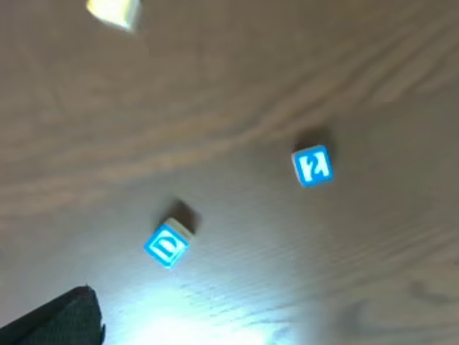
### Moving forward 100 mm along where it's aimed, does the hand stay short of the block at [312, 161]?
yes

### Are the gripper and the block at [312, 161] aligned to within 30 mm?
no

